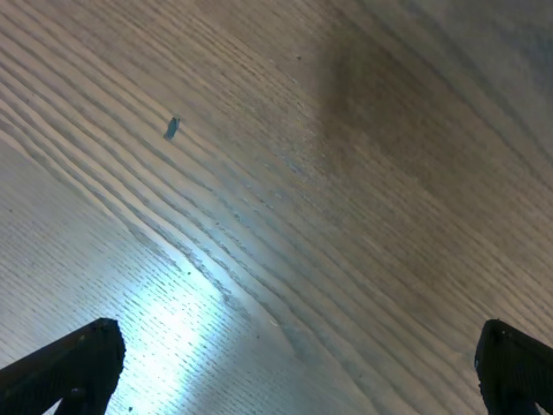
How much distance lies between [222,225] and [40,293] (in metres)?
0.14

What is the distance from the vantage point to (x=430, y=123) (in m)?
0.24

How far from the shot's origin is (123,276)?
0.26 m

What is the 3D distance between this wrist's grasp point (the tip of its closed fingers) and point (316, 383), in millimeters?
190

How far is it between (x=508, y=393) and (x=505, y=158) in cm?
20.1

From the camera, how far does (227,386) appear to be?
26.5cm

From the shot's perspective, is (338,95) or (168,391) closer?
(338,95)

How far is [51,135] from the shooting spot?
0.830 ft

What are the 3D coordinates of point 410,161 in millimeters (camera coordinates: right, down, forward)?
(88, -30, 242)

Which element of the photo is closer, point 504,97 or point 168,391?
point 504,97

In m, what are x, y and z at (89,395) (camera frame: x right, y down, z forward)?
(-0.042, 0.042, 0.085)

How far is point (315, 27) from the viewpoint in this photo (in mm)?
237

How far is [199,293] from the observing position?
0.848 feet

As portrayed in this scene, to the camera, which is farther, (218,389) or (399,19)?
(218,389)

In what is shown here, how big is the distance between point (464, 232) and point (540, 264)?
5.7 centimetres

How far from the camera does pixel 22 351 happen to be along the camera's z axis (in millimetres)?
270

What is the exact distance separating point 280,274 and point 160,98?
0.461ft

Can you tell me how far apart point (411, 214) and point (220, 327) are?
0.497ft

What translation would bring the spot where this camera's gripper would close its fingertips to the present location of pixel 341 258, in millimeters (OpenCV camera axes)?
(41, 1, 156)

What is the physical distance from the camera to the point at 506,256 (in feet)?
0.80

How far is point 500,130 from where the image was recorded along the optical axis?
236mm

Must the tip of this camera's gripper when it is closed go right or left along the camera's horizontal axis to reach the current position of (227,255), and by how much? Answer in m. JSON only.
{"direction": "left", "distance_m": 0.036}

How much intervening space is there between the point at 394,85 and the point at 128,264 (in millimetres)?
213

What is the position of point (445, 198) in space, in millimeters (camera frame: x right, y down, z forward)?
(112, -6, 243)

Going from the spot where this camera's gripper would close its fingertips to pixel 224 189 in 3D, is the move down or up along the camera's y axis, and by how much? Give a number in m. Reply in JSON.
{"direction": "up", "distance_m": 0.046}
